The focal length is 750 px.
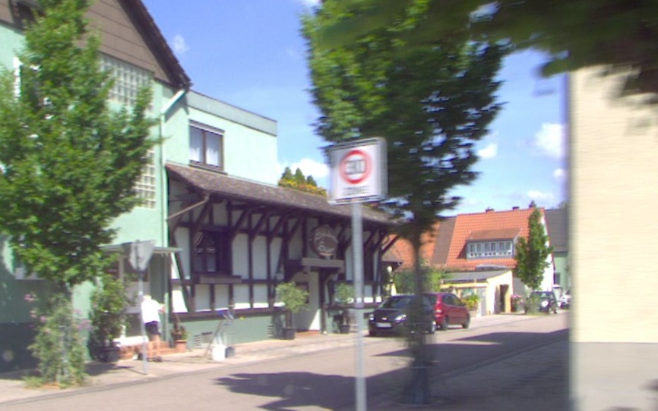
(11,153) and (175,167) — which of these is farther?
(175,167)

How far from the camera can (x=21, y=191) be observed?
1285cm

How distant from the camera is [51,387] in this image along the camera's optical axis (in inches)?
508

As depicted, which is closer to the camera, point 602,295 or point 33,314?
point 602,295

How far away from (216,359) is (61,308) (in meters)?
5.66

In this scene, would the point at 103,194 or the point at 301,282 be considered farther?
the point at 301,282

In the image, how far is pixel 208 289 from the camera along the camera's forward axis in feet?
73.2

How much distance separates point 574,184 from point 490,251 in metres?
59.1

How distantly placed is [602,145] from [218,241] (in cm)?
2157

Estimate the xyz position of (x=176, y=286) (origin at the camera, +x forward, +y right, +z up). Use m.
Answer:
(20.83, -4.35, -2.19)

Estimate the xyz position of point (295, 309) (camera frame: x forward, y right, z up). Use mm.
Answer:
(25360, -1145, -3405)

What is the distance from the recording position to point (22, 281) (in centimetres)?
1573

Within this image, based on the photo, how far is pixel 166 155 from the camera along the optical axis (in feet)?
68.1

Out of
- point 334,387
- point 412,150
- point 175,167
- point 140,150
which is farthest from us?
point 175,167

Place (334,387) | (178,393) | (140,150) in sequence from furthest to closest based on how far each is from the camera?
(140,150), (334,387), (178,393)

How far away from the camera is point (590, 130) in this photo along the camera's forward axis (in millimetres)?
6923

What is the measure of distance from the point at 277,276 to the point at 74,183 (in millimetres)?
13410

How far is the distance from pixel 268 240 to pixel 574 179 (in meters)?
19.3

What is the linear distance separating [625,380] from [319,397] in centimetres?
577

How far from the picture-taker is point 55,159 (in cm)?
1312

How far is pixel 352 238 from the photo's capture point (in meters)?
31.1

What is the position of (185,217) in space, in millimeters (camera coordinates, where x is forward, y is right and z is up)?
(21477, -4184, -327)

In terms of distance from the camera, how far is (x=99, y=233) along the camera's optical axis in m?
13.6
